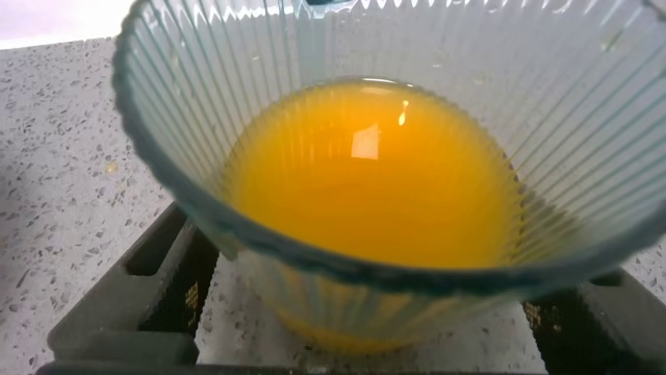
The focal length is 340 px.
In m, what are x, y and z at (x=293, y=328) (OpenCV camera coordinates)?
(-0.013, 0.050, 0.124)

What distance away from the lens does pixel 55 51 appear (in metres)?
0.21

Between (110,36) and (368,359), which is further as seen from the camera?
(110,36)

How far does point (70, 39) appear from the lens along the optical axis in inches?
8.69

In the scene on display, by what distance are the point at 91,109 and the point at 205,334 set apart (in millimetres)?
145

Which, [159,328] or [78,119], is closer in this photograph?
[159,328]

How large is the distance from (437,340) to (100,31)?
10.73 inches

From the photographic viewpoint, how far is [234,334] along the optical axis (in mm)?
125

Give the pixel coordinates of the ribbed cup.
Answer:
(208, 156)

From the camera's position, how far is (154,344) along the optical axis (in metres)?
0.06

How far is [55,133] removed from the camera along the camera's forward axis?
176 millimetres

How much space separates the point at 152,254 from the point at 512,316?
12.9 centimetres

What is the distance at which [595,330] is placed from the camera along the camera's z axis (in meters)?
0.07

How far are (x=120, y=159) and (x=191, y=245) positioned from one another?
11.3 cm

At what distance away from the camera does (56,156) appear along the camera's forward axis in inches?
6.61

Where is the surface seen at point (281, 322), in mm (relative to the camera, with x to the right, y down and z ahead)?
(-19, 50, 128)

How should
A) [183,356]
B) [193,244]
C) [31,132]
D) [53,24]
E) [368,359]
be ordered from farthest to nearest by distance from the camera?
[53,24]
[31,132]
[368,359]
[193,244]
[183,356]

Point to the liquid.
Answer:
(376, 188)

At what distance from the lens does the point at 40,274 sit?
5.34 inches
